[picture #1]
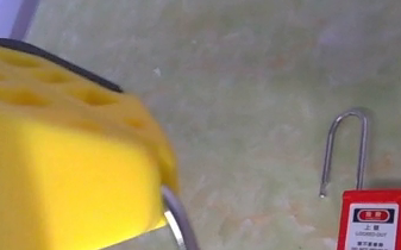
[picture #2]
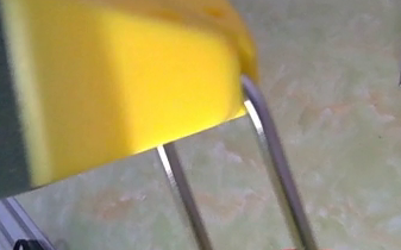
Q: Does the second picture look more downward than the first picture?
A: yes
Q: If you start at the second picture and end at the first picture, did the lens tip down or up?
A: up
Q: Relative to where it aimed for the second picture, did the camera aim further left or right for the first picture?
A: right
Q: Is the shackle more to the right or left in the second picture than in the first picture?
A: right
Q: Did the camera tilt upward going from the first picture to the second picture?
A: no
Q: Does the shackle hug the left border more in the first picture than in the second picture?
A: yes
